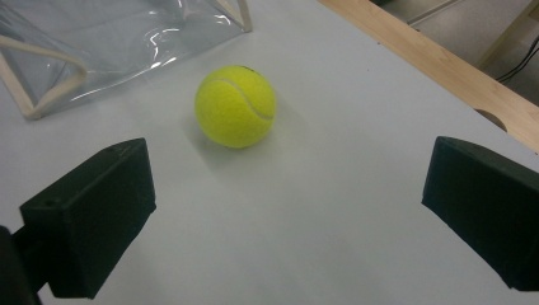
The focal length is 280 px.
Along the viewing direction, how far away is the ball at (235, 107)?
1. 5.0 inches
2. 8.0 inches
2
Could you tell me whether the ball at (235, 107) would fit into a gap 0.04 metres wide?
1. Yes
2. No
2
